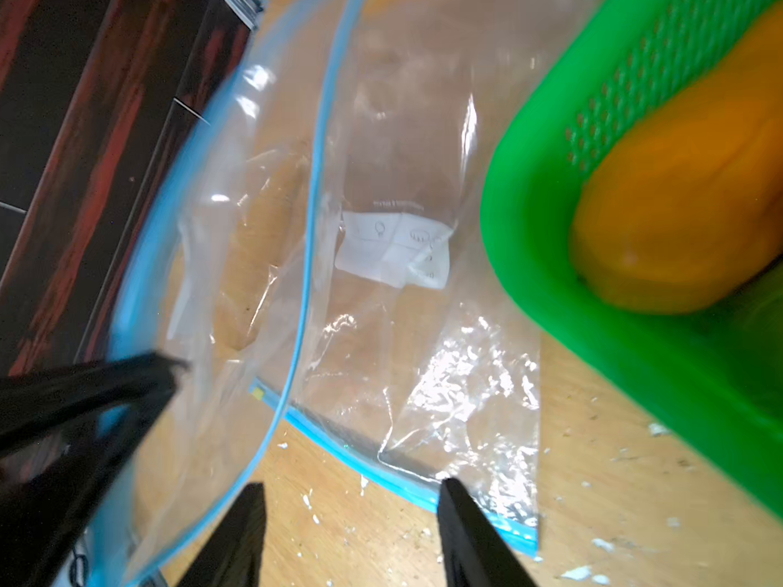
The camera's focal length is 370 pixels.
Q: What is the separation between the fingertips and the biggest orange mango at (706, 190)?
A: about 172 millimetres
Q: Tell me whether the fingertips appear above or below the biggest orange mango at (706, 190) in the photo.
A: below
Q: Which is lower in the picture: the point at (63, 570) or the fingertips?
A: the point at (63, 570)
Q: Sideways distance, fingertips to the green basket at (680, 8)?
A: right by 141 millimetres
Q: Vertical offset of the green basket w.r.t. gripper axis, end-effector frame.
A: up by 117 millimetres
